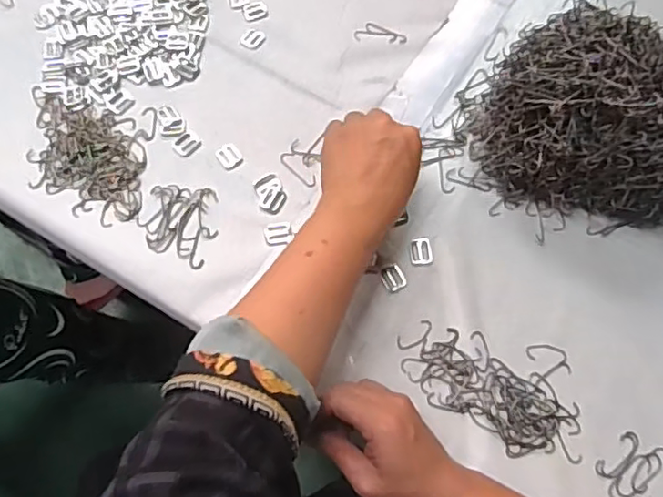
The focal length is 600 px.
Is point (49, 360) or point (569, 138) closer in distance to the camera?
point (569, 138)

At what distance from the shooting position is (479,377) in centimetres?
47.5

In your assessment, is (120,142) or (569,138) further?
(120,142)

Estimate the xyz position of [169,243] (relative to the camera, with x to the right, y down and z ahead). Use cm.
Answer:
(-13.8, -0.4, 50.8)

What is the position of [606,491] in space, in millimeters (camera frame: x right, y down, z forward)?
(207, 183, 450)

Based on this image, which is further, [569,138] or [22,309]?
[22,309]

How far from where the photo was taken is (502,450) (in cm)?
45.7

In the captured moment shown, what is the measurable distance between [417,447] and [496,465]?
0.09 meters

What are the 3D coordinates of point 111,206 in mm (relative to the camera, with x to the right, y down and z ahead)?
(-192, -37, 519)

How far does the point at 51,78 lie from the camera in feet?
1.82

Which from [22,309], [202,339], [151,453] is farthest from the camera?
[22,309]

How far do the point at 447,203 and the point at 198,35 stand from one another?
288 millimetres

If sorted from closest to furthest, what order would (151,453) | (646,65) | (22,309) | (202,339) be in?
(151,453) → (202,339) → (646,65) → (22,309)

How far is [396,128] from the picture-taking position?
453 millimetres

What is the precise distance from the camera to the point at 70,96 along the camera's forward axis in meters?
0.55

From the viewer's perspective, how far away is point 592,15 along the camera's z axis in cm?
51.0

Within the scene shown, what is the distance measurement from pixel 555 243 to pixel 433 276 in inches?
4.38

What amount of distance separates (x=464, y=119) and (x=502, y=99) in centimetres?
4.9

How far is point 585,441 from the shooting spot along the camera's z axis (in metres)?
0.46

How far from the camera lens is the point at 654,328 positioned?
50.0 centimetres

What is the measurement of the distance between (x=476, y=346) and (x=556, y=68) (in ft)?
0.76

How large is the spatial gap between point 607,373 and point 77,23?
57.5 cm

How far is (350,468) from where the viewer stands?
41.0cm
